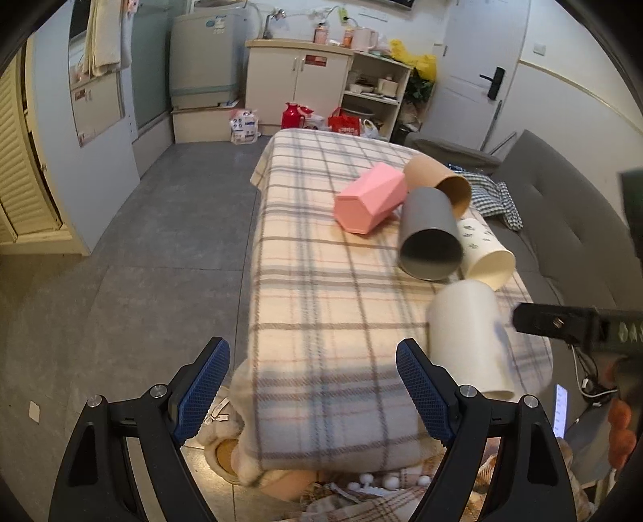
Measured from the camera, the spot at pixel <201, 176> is 1.223 m away.
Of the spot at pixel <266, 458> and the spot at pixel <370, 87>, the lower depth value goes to the spot at pixel <266, 458>.
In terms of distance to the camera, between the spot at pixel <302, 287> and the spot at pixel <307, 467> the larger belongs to the spot at pixel <302, 287>.
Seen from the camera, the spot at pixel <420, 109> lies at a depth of 1.690 m.
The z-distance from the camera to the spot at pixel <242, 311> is 0.766 m.
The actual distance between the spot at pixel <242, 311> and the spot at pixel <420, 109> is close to 2.200 m.
